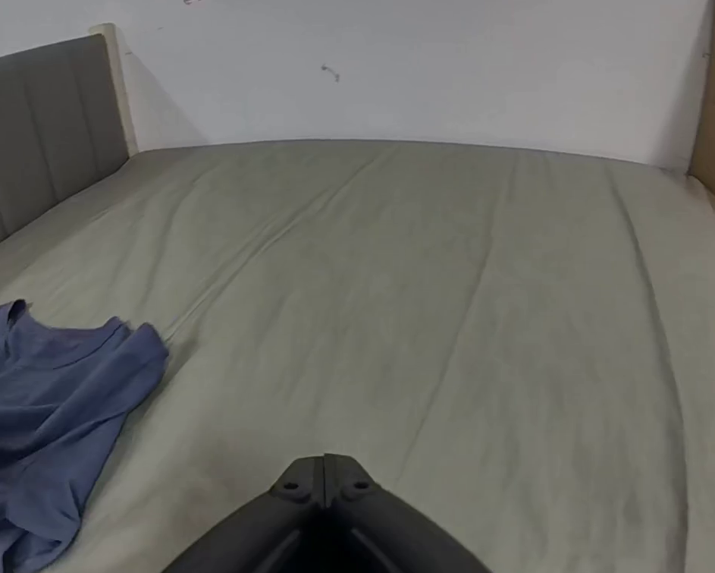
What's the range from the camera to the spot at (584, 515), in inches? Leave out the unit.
9.7
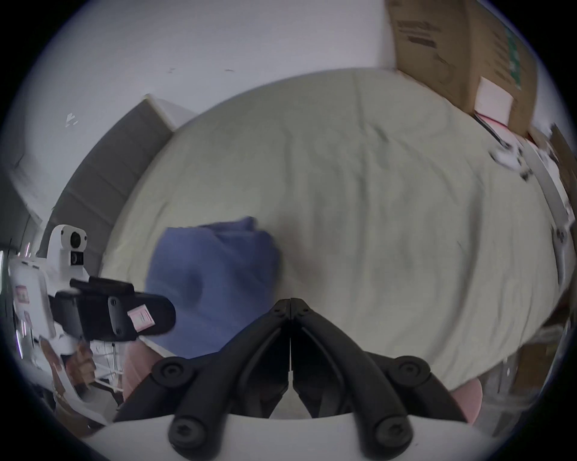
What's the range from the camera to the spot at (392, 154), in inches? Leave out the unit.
9.3
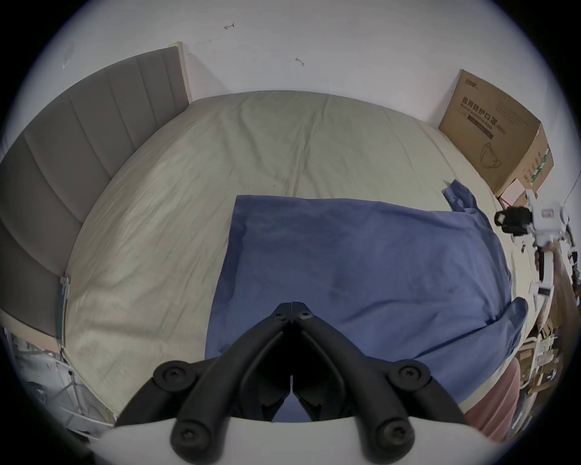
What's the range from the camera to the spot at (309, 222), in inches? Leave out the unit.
9.3
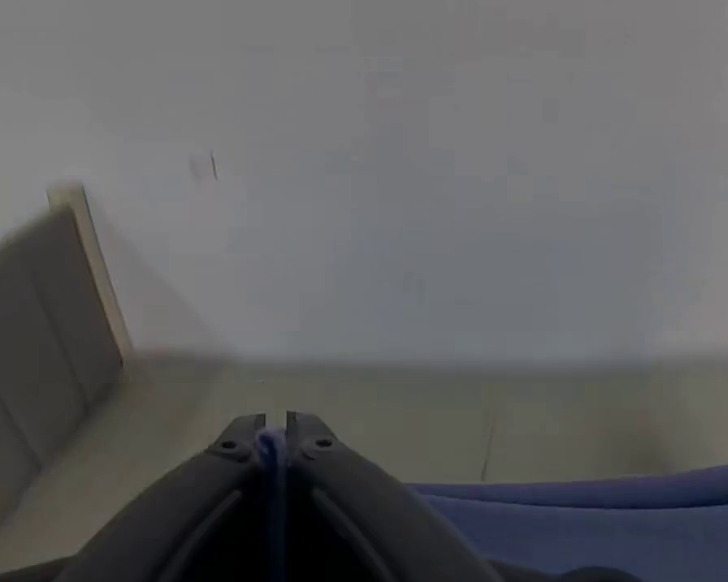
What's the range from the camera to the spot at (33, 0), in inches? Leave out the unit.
21.1
